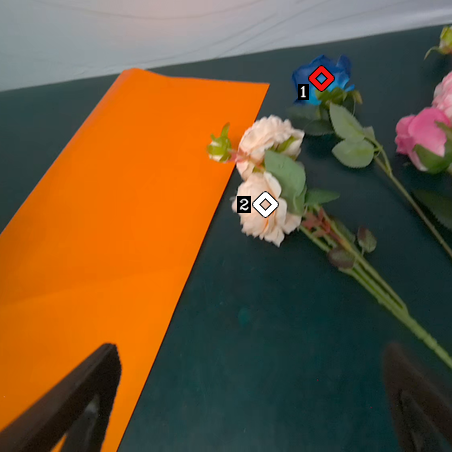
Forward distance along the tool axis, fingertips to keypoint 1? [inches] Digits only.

11.2

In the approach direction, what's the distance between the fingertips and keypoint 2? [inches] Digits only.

6.8

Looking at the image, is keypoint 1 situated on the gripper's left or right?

right

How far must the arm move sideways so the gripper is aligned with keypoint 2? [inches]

right by 0.9

